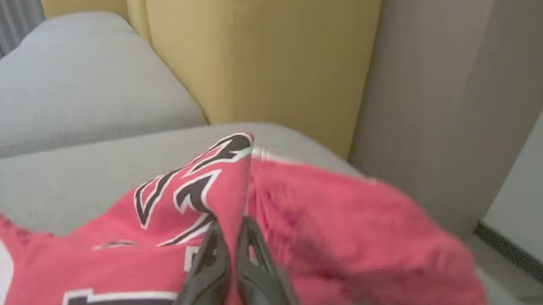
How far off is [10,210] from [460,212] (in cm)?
94.4

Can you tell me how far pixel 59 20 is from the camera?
193.4 centimetres

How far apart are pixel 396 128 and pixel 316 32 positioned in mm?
281

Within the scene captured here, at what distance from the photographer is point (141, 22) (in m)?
1.60

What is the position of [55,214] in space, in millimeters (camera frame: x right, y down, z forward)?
(-190, 53, 248)

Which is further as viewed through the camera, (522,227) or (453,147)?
(522,227)

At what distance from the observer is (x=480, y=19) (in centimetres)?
57.1

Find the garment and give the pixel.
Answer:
[77,278]

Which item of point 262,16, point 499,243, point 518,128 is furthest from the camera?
point 499,243

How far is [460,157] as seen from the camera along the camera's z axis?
0.72 m

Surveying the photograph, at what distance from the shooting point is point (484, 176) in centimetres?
81.5

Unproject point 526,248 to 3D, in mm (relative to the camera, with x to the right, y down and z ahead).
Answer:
(657, 249, 844)

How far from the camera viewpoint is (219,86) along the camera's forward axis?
62.2 cm

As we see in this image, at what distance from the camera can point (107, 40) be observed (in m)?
1.14

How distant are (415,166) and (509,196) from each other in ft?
1.17

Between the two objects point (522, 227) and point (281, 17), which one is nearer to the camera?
point (281, 17)

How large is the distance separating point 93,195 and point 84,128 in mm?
332

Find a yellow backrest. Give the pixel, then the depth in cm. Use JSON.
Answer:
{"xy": [254, 32], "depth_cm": 55.2}

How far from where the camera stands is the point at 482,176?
0.81 metres
